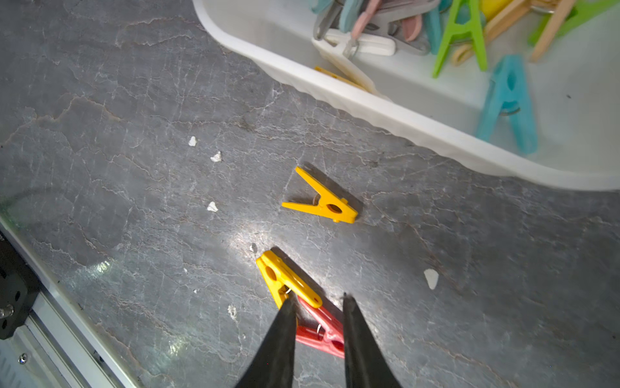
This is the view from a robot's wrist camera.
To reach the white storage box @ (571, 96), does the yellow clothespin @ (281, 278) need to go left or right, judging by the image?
right
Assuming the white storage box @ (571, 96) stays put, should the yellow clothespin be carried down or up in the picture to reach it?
up
